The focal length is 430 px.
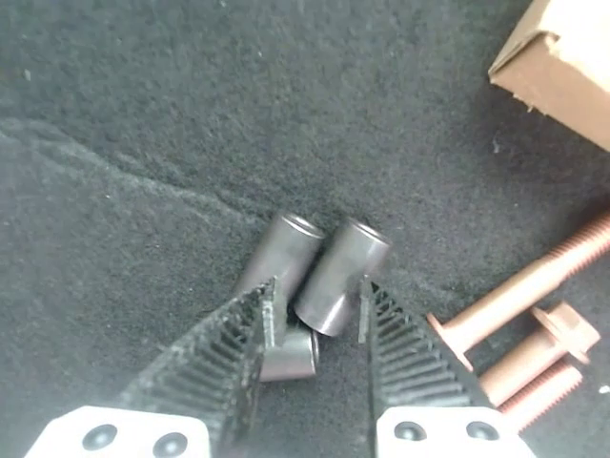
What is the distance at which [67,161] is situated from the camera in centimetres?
17.6

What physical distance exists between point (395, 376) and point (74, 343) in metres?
0.151

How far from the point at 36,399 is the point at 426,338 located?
17.8 cm

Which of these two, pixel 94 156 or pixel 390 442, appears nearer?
pixel 390 442

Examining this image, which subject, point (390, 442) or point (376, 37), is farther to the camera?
point (376, 37)

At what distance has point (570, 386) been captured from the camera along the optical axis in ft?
0.479

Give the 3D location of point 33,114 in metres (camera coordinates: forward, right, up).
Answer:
(0.174, -0.108, 0.044)

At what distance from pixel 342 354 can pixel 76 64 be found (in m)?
0.153

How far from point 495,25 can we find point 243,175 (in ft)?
0.333

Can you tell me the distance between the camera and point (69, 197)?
179 millimetres

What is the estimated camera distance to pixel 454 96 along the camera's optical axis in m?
0.153

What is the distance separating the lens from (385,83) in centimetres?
15.5

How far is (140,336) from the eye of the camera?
0.182 meters

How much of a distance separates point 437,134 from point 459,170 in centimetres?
1.5

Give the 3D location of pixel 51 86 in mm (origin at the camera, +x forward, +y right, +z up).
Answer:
(171, -99, 54)

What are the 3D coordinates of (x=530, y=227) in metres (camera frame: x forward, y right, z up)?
(0.154, 0.080, -0.001)

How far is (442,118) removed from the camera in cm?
15.4

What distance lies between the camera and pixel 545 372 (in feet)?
0.489

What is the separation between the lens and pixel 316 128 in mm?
162

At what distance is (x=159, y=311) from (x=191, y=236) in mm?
35

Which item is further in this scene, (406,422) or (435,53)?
(435,53)
